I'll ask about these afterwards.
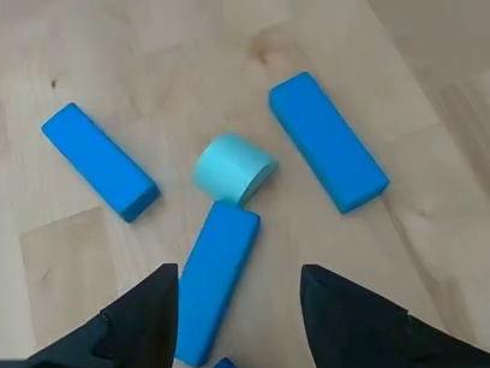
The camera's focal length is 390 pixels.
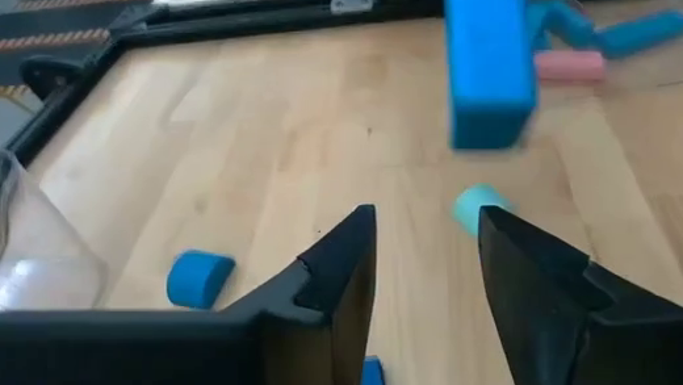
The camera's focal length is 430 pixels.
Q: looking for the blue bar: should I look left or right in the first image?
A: Left
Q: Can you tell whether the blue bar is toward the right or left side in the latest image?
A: Right
